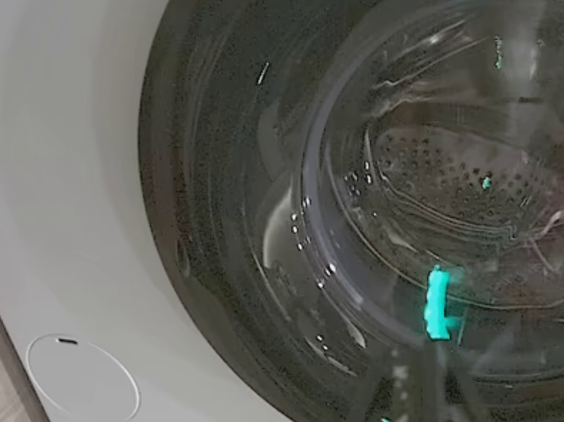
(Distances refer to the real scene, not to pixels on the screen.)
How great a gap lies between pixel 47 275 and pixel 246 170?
9.44 inches

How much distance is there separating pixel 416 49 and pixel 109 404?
0.460 meters

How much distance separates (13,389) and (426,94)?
1.706 ft

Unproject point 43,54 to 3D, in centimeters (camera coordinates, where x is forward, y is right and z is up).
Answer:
(53.1, -15.9, 10.5)

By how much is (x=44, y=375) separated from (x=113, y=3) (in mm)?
385

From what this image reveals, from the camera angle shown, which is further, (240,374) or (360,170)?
(240,374)

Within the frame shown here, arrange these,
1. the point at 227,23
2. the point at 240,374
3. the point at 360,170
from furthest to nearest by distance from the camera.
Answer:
1. the point at 240,374
2. the point at 360,170
3. the point at 227,23

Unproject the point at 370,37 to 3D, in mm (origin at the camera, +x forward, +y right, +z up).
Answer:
(451, 56, 109)

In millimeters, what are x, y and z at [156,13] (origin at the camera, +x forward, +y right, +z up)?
(484, -77, 125)

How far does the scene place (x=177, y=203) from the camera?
51.3 cm

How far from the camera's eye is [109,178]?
56.3 cm

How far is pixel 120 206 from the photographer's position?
0.574 meters

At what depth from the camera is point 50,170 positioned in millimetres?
580

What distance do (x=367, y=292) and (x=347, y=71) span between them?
17.5 cm

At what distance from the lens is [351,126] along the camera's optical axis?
0.499 meters

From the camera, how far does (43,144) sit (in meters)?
0.571

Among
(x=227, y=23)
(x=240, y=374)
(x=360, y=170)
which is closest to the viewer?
(x=227, y=23)

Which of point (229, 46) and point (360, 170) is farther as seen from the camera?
point (360, 170)

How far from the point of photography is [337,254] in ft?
1.763

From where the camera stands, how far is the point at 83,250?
0.612 m

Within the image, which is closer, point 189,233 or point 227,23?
point 227,23

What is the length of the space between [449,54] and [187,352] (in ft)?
1.132

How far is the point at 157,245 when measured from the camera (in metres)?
0.535
